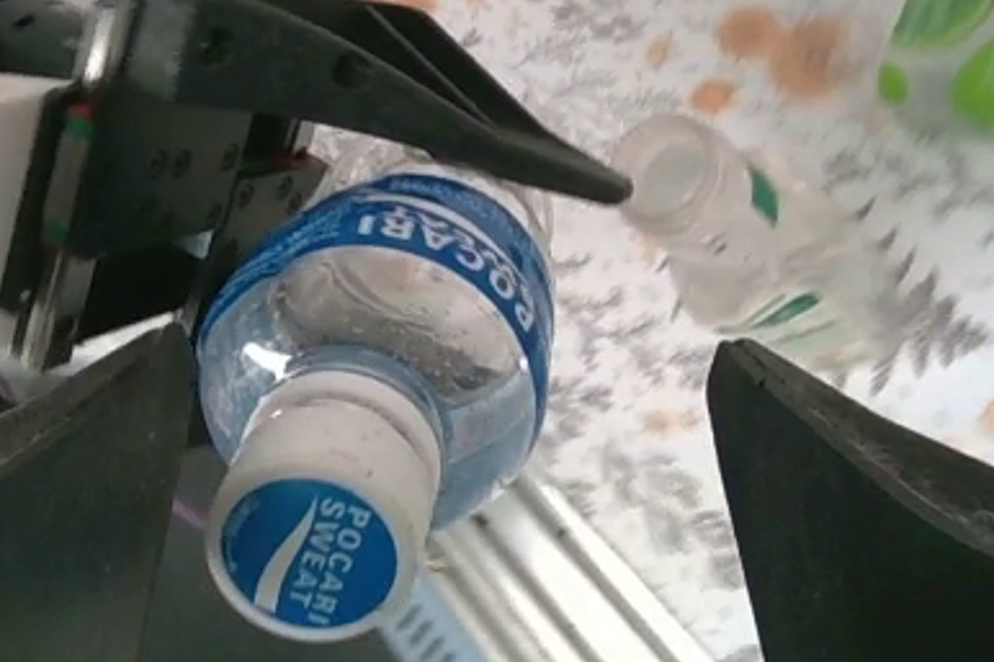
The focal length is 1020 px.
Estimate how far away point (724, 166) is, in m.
0.315
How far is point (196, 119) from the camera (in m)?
0.215
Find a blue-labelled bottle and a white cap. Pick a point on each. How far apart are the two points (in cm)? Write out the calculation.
Blue-labelled bottle: pixel (372, 349), depth ≈ 16.6 cm
White cap: pixel (320, 516), depth ≈ 13.4 cm
Difference across the image ≈ 1.9 cm
Depth difference = 16.6 - 13.4 = 3.2 cm
Straight-line distance = √(difference across the image² + depth difference²) = √(1.9² + 3.2²) = 3.7 cm
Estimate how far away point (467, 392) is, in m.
0.166
